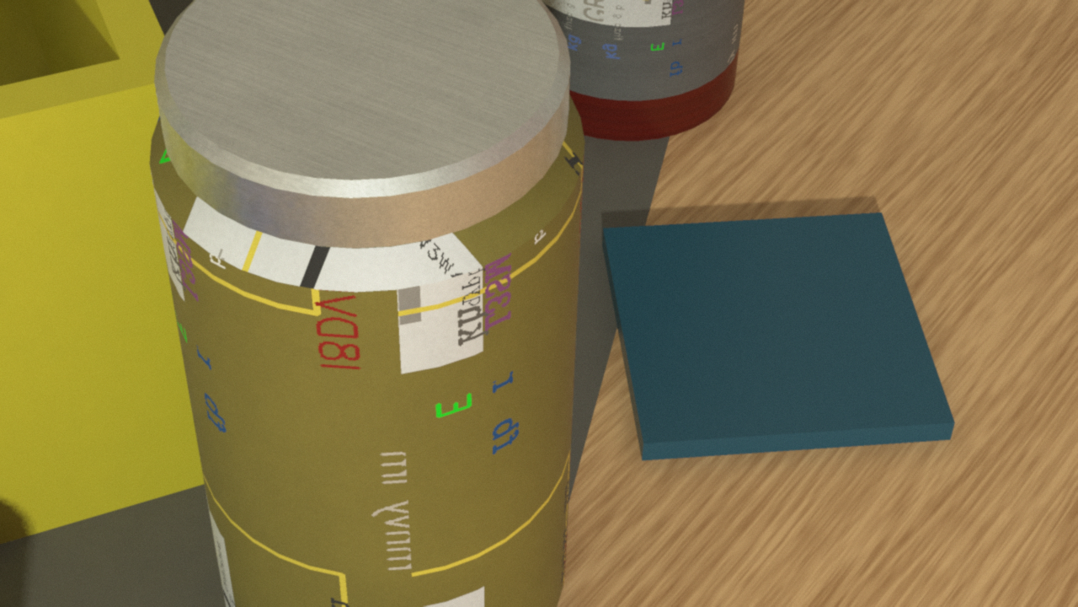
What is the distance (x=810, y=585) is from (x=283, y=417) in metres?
0.150

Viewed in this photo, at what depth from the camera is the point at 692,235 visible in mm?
500

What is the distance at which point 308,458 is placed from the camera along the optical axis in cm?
33.9

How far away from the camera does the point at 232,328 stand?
1.061 feet

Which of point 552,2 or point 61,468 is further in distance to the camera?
point 552,2

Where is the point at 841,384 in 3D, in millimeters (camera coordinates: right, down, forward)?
(76, 20, 462)

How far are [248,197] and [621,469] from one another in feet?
0.566

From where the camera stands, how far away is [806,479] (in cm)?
44.9

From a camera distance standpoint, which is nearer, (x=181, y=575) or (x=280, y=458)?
(x=280, y=458)

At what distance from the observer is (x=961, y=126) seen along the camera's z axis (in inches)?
21.49

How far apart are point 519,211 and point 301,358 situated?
0.150ft

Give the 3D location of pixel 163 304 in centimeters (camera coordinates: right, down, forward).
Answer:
(-8.1, 0.0, 40.0)

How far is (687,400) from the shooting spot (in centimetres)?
45.8

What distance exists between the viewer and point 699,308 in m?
0.480

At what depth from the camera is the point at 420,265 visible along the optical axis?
30.8cm

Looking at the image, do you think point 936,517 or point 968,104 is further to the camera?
point 968,104

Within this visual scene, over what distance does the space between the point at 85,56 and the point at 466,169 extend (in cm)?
16.6
